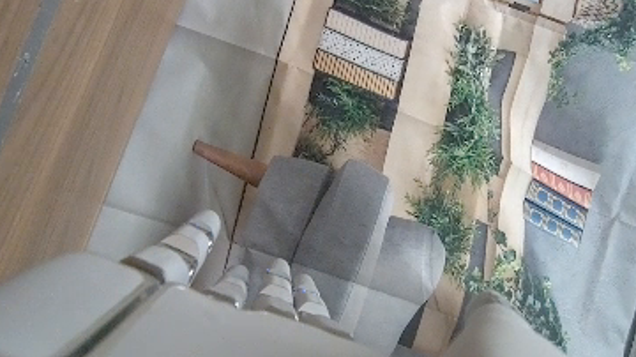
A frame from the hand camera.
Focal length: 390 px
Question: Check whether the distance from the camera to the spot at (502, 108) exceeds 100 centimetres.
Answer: no

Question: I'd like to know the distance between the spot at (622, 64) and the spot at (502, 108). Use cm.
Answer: 23.3 centimetres

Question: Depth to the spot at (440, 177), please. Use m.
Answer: 0.583 metres

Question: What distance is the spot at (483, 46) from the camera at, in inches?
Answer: 26.1 inches

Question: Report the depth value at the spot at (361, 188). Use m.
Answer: 0.558 metres

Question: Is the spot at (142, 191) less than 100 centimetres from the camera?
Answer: yes

